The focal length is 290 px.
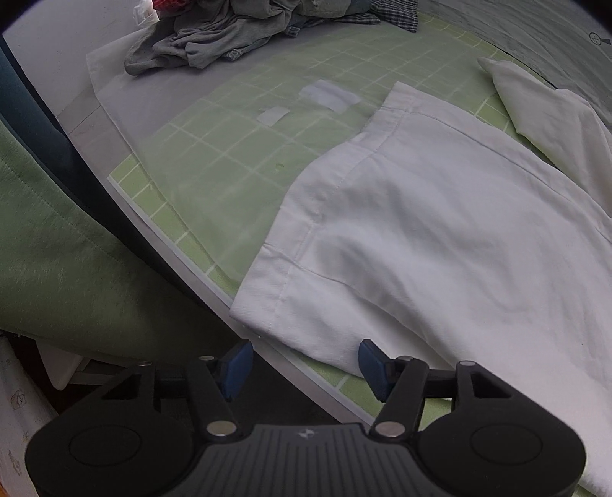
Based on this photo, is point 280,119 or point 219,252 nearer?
point 219,252

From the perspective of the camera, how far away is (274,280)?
0.556 feet

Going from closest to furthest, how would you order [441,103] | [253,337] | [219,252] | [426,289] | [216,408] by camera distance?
[216,408] < [426,289] < [253,337] < [219,252] < [441,103]

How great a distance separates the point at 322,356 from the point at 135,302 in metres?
0.29

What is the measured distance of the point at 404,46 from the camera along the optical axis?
31.2 cm

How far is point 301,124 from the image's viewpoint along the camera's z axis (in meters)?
0.24

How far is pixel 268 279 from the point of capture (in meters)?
0.17

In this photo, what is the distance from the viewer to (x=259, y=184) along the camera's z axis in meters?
0.22

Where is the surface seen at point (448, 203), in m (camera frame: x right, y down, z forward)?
(0.103, -0.055, 0.183)

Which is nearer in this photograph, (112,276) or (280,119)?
(280,119)

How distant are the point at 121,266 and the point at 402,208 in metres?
0.31

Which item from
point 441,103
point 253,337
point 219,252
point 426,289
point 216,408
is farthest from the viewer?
point 441,103

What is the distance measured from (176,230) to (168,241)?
0.035ft

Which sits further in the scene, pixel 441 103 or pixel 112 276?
pixel 112 276

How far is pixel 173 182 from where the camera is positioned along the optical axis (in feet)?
0.74

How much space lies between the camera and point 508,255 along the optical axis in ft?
0.56

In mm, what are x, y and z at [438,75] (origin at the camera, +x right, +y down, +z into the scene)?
(179, -276, 282)

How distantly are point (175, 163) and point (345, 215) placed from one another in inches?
6.70

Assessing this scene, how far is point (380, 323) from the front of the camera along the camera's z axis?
0.16 metres

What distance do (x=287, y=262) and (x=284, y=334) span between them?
4.3 centimetres

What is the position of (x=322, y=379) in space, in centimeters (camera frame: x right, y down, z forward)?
(1.0, 6.1, 16.7)

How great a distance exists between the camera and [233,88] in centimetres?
27.4

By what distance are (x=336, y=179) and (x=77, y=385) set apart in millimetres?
819
